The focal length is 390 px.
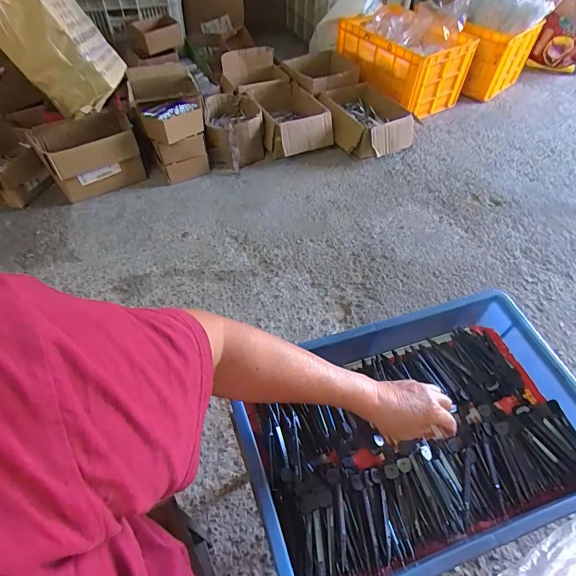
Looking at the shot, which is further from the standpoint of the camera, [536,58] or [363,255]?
[536,58]

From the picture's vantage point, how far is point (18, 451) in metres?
0.155

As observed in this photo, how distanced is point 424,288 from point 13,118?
1301 millimetres

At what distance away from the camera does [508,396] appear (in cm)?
54.5

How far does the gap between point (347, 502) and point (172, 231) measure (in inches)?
37.92

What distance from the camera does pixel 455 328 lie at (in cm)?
59.8

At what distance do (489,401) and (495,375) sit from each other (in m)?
0.042

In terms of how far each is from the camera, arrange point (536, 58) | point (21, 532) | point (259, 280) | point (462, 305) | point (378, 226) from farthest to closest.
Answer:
point (536, 58), point (378, 226), point (259, 280), point (462, 305), point (21, 532)

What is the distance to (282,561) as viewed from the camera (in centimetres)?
36.3

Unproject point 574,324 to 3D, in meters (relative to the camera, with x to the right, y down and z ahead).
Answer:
(0.750, 0.098, 0.995)

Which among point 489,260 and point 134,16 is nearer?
point 489,260

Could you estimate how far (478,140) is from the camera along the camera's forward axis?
1478mm

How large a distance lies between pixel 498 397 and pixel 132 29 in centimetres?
148.3

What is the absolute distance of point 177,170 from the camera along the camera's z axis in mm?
1309

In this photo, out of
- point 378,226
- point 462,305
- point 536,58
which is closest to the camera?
point 462,305

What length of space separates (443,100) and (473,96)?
0.179m

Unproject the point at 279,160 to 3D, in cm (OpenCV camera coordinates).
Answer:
(-2.7, -44.4, 141.4)

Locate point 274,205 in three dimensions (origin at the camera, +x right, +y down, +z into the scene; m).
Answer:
(-0.044, -0.265, 1.293)

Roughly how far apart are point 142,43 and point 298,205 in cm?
71.9

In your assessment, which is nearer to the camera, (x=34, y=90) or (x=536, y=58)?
(x=34, y=90)

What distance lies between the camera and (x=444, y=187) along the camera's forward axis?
4.367 feet

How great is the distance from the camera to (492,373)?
0.547m

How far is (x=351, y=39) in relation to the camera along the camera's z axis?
1501 mm
